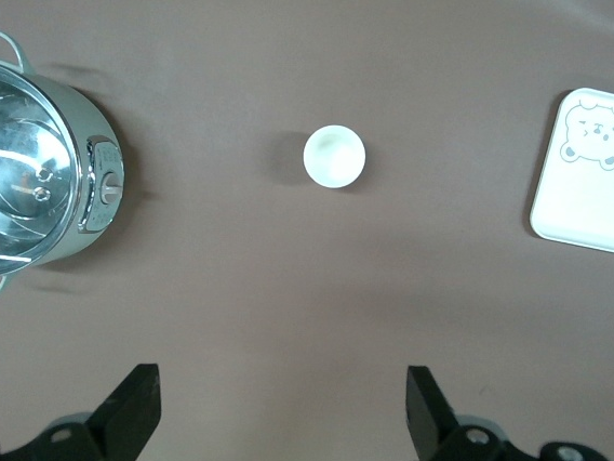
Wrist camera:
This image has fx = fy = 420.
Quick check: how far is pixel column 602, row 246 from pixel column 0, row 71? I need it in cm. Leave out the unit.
82.2
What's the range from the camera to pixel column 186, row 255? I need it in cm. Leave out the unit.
61.8
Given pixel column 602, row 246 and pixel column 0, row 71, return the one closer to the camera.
pixel column 0, row 71
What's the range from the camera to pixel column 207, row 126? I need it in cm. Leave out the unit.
59.4
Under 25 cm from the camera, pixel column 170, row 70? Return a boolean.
false
